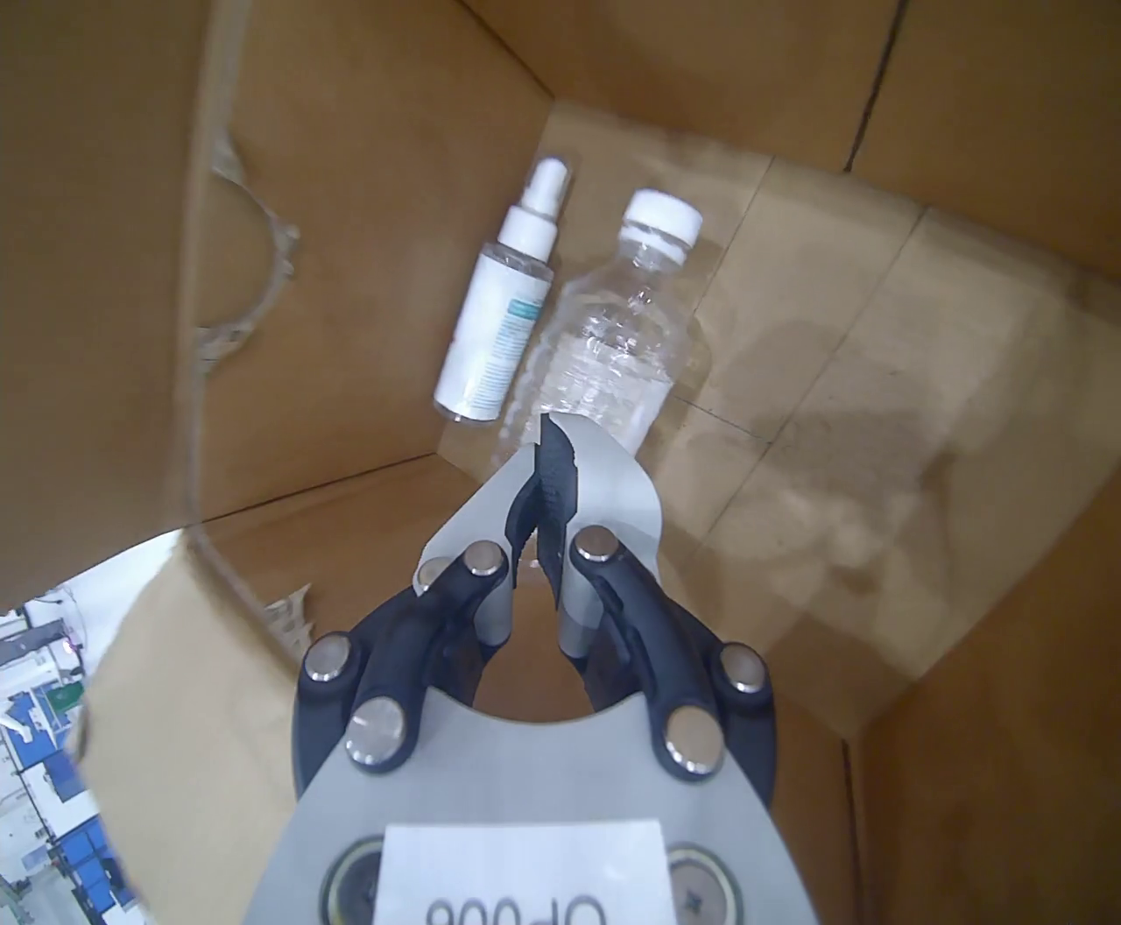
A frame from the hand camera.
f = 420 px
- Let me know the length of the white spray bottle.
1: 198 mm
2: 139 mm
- 2: 139 mm
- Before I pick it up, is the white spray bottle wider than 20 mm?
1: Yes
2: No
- 1: Yes
